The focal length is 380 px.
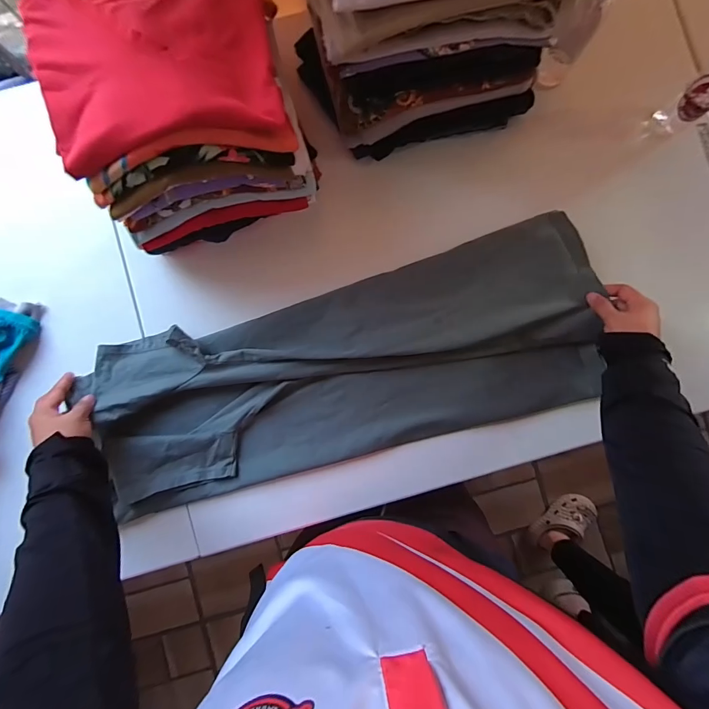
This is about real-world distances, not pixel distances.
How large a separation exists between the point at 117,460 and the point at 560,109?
0.831 metres

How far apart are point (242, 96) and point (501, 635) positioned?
1.595 ft

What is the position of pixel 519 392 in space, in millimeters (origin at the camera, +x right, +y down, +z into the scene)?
(239, 55, 549)

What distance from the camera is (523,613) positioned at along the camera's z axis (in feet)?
0.872

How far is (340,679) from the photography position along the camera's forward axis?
216mm

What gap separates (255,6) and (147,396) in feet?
1.529

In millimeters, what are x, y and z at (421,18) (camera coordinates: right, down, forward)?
(68, -343, 386)

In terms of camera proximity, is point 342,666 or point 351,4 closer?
point 342,666

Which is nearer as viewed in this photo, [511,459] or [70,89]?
[70,89]

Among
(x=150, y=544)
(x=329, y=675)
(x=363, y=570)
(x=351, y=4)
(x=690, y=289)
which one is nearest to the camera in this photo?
(x=329, y=675)

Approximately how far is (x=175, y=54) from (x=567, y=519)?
1.421m

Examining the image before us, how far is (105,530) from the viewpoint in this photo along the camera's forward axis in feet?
1.321

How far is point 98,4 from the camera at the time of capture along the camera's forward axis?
0.363 m

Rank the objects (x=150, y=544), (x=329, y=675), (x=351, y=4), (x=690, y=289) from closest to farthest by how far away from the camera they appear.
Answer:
1. (x=329, y=675)
2. (x=351, y=4)
3. (x=150, y=544)
4. (x=690, y=289)

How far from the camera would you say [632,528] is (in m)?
0.359

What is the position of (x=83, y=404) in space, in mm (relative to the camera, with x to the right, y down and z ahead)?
(-356, 66, 497)

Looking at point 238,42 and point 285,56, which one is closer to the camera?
point 238,42

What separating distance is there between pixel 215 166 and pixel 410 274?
0.279 m

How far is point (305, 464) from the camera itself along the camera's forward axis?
545 millimetres

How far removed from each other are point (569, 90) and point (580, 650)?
69.4 centimetres

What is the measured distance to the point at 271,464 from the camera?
1.789 feet

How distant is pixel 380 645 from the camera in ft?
0.764

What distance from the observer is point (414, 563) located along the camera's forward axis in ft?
1.077
